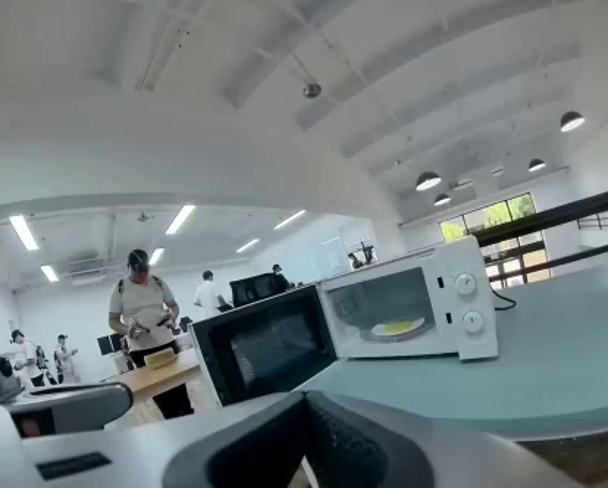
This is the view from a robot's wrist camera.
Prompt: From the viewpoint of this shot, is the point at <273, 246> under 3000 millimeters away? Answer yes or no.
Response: No.

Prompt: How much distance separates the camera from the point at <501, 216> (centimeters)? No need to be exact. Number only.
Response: 484

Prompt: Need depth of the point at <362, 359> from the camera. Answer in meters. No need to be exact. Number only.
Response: 0.57

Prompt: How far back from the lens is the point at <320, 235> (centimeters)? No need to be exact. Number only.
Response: 596

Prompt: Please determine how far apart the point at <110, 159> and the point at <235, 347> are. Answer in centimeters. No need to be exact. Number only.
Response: 216

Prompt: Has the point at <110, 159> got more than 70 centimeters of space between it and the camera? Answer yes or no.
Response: Yes.

